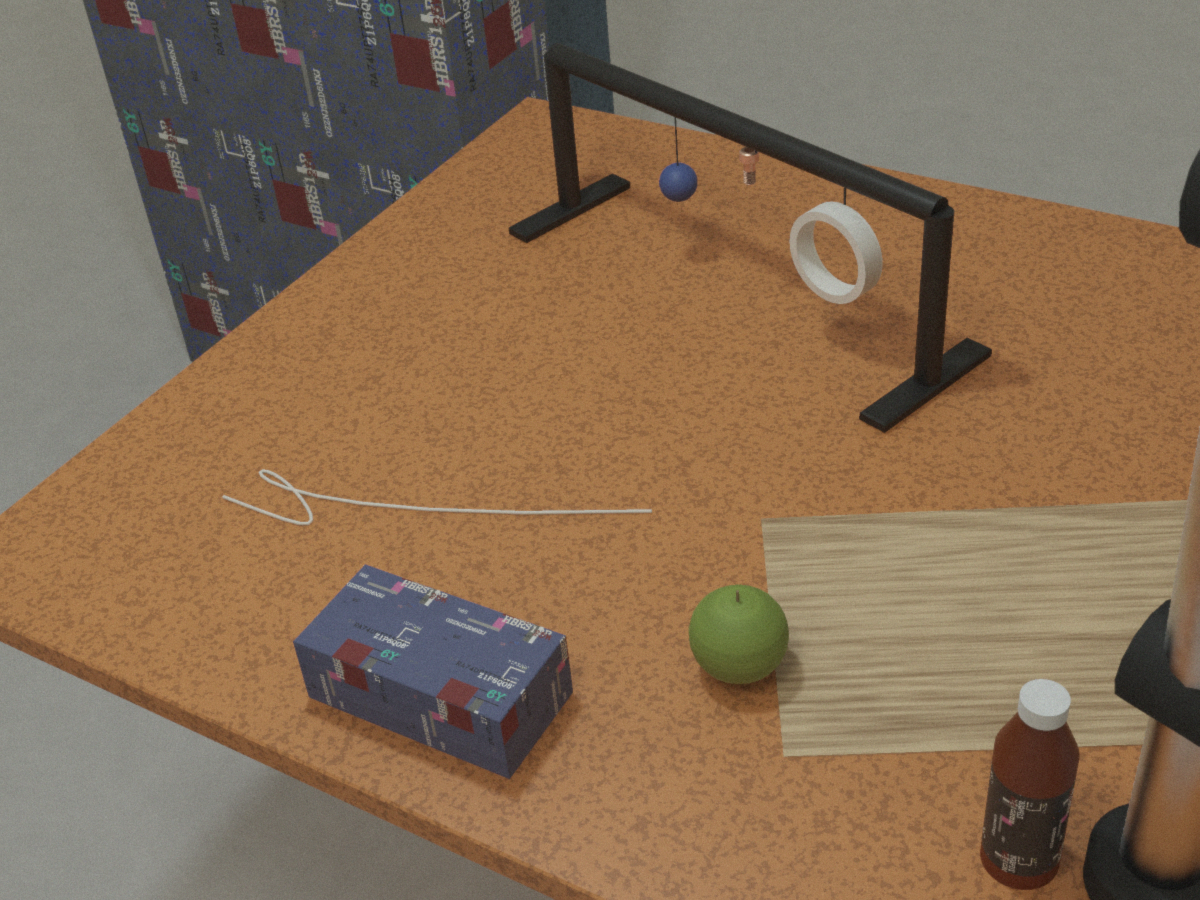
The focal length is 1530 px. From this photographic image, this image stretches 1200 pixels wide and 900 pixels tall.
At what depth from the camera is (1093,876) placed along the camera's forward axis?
3.247ft

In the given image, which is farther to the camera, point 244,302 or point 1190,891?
point 244,302

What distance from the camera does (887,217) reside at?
1690 millimetres

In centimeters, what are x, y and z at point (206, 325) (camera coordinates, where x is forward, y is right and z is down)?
(296.4, -76.1, -24.1)

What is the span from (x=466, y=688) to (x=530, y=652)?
0.183 ft

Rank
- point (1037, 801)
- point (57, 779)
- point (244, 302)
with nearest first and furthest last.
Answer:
1. point (1037, 801)
2. point (57, 779)
3. point (244, 302)

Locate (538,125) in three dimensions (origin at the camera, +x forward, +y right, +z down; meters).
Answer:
(1.923, -0.077, -0.407)

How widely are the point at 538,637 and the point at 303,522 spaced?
1.034 feet

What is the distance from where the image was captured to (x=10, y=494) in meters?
2.781

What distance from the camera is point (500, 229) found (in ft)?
5.682

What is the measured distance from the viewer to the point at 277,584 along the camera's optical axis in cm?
130.2

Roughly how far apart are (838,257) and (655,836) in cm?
76.7

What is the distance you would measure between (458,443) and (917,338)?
43.6 cm

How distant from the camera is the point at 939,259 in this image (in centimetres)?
134.1

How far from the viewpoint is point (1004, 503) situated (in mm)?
1313

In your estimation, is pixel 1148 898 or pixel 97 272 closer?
pixel 1148 898

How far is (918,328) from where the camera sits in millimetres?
1398
